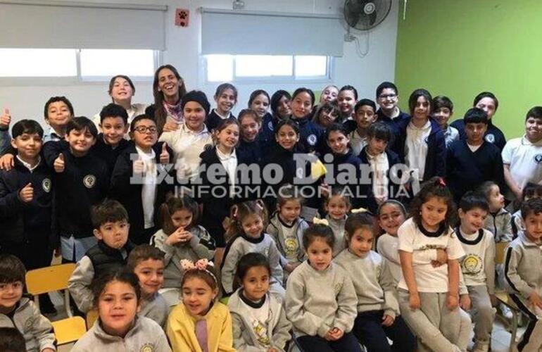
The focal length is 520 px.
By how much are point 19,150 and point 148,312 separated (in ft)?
3.74

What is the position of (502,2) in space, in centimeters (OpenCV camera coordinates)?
(217, -163, 489)

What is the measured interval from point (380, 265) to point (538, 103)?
292cm

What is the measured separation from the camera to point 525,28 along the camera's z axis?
470cm

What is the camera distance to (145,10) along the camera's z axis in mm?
4855

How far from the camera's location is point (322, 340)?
7.79ft

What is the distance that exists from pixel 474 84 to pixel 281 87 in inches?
79.5

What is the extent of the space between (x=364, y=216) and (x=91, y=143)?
1495 millimetres

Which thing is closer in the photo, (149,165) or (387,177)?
(149,165)

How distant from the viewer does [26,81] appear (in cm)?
456

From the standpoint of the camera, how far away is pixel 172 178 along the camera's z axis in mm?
3023

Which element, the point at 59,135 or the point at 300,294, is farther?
the point at 59,135

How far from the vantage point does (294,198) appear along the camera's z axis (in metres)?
2.99

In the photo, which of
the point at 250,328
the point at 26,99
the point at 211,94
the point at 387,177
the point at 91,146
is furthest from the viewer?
the point at 211,94

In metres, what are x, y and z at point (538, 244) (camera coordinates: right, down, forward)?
(1.41, 0.36, 2.74)

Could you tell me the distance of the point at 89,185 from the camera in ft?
9.14

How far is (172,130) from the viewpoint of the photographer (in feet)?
10.4

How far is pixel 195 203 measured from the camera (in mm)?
2711

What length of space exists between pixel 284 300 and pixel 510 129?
3417mm

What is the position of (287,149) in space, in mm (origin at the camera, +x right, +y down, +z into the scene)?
(104, -165, 3258)

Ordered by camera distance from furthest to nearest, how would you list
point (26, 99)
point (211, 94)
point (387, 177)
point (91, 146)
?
1. point (211, 94)
2. point (26, 99)
3. point (387, 177)
4. point (91, 146)

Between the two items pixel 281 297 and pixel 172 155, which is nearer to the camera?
pixel 281 297

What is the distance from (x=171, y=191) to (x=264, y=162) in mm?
608
